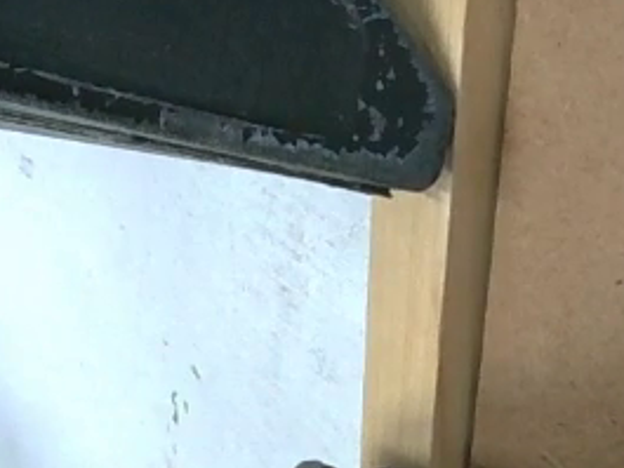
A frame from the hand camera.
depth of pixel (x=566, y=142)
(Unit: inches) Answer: roughly 5.1 in
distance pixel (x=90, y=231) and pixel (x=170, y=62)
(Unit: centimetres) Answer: roughly 13.3 cm
